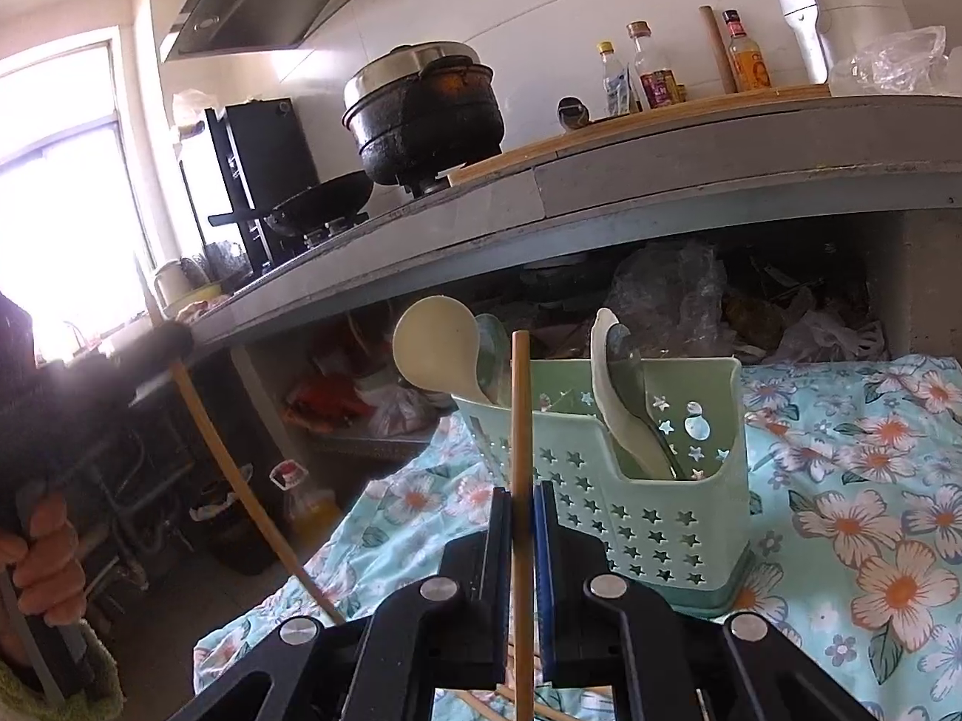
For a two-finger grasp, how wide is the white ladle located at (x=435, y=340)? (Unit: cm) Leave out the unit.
5.5

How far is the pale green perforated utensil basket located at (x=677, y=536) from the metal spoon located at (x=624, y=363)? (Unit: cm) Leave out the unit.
9.6

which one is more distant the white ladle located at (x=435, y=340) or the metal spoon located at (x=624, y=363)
white ladle

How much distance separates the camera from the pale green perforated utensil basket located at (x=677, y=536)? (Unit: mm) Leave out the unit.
218

